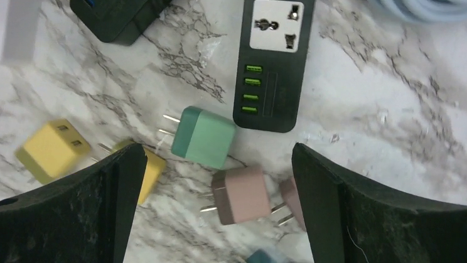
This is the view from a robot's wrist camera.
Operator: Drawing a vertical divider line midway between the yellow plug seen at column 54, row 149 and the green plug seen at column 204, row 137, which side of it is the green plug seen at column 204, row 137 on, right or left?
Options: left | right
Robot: right
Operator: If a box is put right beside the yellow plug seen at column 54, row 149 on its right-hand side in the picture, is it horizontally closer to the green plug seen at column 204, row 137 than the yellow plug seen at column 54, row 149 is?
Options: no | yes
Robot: yes
